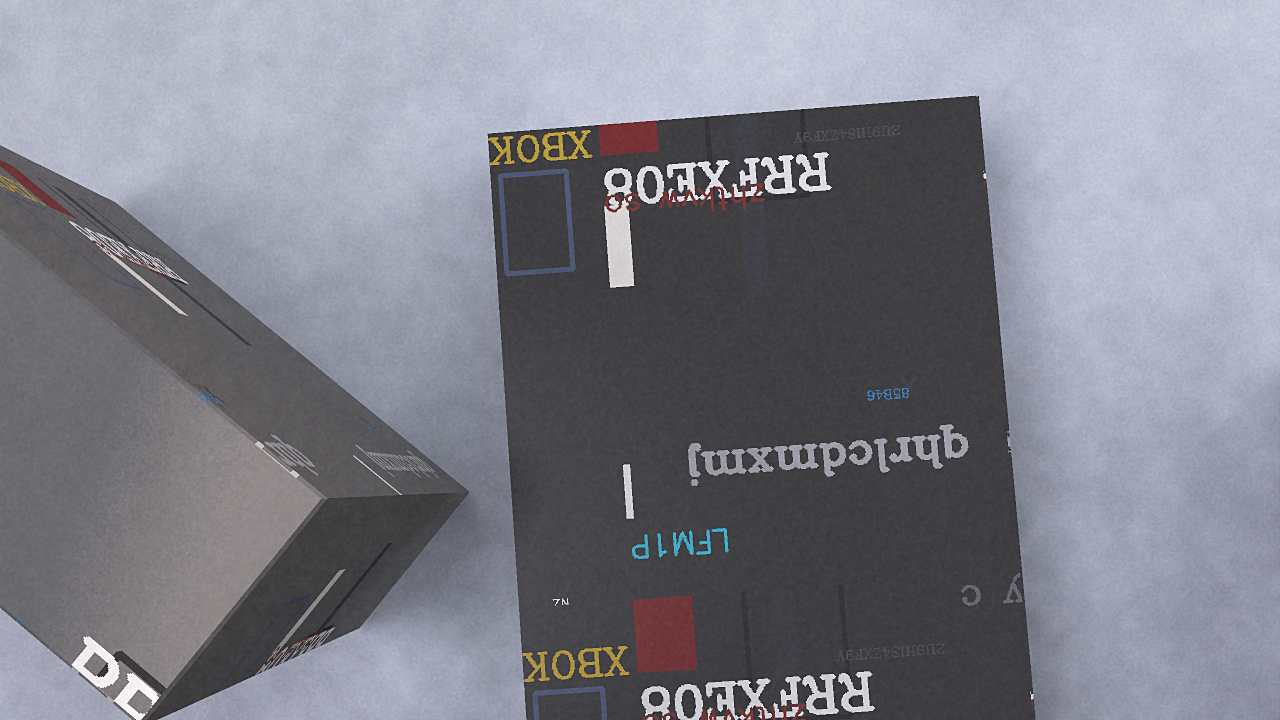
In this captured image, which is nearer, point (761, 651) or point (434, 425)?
point (761, 651)

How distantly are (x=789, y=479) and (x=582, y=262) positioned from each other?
94mm

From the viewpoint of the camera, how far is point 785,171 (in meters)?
0.503

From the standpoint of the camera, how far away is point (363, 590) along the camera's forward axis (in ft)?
1.535

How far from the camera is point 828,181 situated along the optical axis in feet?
1.650

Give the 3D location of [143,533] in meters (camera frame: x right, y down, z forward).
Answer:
(-0.099, 0.035, 0.316)

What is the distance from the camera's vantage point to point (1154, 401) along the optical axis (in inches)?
20.79

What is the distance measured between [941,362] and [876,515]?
52 millimetres

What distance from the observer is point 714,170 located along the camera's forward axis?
50.4 centimetres

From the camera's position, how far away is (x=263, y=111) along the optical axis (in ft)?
1.782

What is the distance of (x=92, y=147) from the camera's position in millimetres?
544

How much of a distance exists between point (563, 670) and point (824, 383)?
121 mm

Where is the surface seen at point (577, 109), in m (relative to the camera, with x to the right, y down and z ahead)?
(-0.021, -0.085, 0.541)

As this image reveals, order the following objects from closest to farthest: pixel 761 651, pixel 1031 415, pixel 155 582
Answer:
pixel 155 582 < pixel 761 651 < pixel 1031 415

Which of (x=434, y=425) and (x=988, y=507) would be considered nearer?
(x=988, y=507)

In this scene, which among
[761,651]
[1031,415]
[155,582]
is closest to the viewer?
[155,582]

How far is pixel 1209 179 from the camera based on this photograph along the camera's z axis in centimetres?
53.3

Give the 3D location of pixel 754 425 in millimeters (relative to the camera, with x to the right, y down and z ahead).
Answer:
(36, 21, 498)

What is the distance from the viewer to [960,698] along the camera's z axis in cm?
48.9

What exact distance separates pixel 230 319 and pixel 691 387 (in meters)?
0.142

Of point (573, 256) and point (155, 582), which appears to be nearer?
point (155, 582)

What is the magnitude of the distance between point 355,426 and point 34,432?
0.148m

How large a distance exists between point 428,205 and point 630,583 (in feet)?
0.482
